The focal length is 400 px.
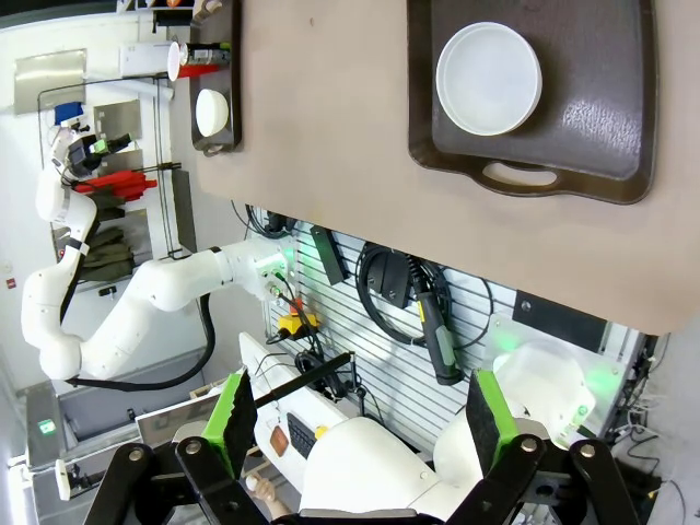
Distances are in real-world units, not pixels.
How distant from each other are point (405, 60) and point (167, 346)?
4.824 m

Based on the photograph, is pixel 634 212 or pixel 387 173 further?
pixel 387 173

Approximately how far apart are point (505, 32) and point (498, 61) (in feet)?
0.129

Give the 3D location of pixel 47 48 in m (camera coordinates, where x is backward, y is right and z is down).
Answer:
(-2.688, -3.079, -2.264)

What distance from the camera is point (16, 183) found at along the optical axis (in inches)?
118.03

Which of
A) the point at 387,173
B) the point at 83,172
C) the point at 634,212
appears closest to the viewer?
the point at 634,212

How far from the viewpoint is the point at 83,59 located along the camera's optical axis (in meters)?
2.995

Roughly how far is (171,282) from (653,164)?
0.926 metres

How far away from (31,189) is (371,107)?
4.311m

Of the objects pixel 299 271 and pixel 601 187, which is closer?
pixel 601 187

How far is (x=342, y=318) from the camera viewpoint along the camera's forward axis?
38.05 inches

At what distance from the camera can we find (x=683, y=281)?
0.911 feet

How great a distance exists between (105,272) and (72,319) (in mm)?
779

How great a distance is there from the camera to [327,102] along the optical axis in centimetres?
59.3

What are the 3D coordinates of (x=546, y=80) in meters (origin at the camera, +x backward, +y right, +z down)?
(-0.333, 0.196, -0.192)

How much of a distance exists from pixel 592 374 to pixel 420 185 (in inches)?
14.82

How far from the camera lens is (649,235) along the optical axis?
0.975ft

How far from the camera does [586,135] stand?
0.321m

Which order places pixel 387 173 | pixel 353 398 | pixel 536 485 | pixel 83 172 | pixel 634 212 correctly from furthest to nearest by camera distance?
pixel 353 398 → pixel 83 172 → pixel 387 173 → pixel 634 212 → pixel 536 485

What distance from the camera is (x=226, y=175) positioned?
94.5cm

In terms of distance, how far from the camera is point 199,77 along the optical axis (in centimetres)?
94.3

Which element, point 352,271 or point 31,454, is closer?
point 352,271

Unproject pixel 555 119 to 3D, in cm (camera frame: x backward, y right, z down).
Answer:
(-34.1, 20.4, -15.2)
